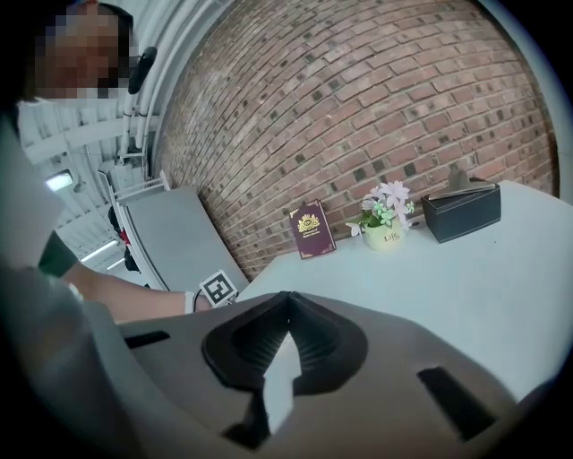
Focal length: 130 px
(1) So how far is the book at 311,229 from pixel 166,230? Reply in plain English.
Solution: 87.1 centimetres or so.
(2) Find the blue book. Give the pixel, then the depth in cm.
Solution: I don't see the blue book anywhere in the frame.
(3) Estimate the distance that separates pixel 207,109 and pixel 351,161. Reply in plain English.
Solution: 94.8 centimetres or so.
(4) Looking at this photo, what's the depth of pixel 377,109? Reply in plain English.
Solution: Estimated at 33.7 centimetres.
